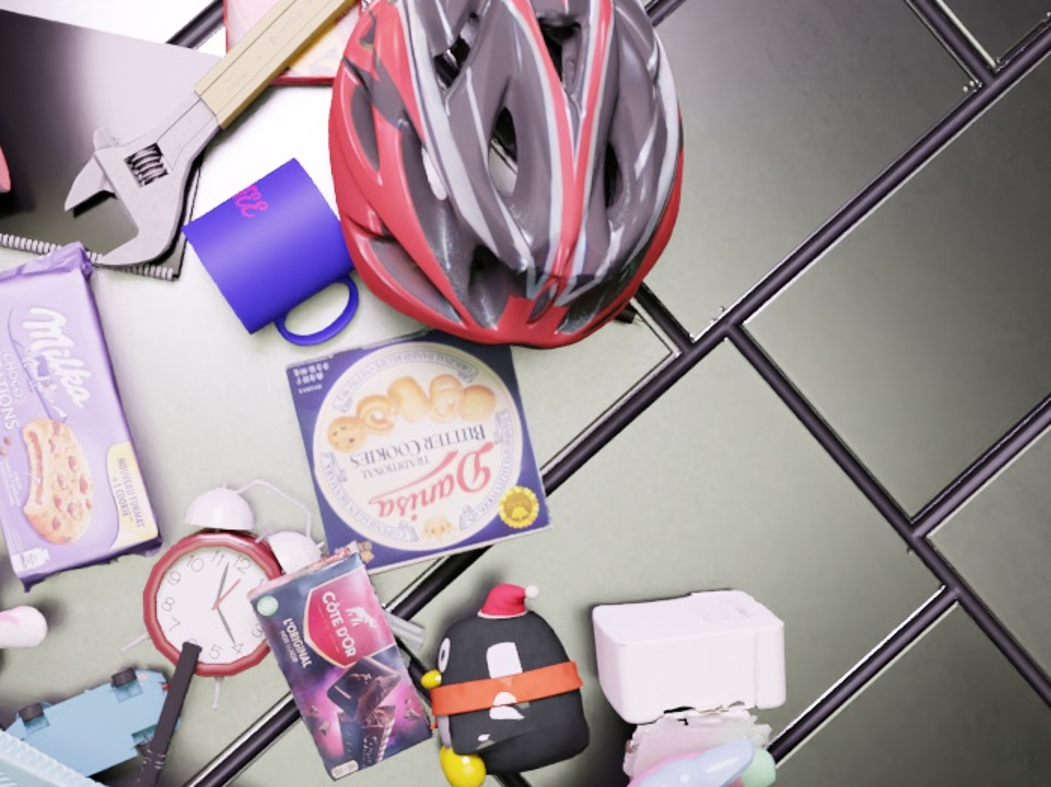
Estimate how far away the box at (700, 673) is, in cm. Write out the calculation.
Edges: (598, 680), (786, 680)
Real span: about 11.8 cm
Span in the image = 786 - 598 = 188 px
Focal length: about 1380 px
Distance from the camera = focal length * real span / span in the image = 1380 * 11.8 / 188 = 86.6 cm
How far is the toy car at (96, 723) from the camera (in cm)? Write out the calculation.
Edges: (7, 733), (163, 673)
Real span: about 10.8 cm
Span in the image = sqrt((163 - 7)^2 + (733 - 673)^2) = 167 px
Distance from the camera = focal length * real span / span in the image = 1380 * 10.8 / 167 = 89.2 cm
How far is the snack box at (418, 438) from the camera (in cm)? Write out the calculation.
Edges: (309, 470), (527, 419)
Real span: about 14.3 cm
Span in the image = sqrt((527 - 309)^2 + (470 - 419)^2) = 224 px
Distance from the camera = focal length * real span / span in the image = 1380 * 14.3 / 224 = 88.1 cm
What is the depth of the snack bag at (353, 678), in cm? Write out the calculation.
Edges: (297, 571), (381, 762)
Real span: about 13.1 cm
Span in the image = sqrt((381 - 297)^2 + (762 - 571)^2) = 209 px
Distance from the camera = focal length * real span / span in the image = 1380 * 13.1 / 209 = 86.5 cm
